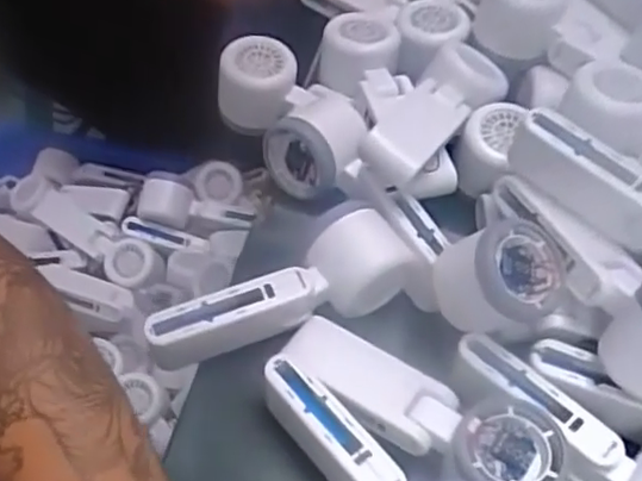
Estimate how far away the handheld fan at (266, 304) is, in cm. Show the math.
Edge pixels: (143, 328), (412, 251)
Actual span ≈ 17.1 cm
Span in pixels = sqrt((412 - 143)^2 + (328 - 251)^2) = 280 px
Focal length ≈ 730 px
Distance = focal length * actual span / span in pixels = 730 * 17.1 / 280 = 44.6 cm
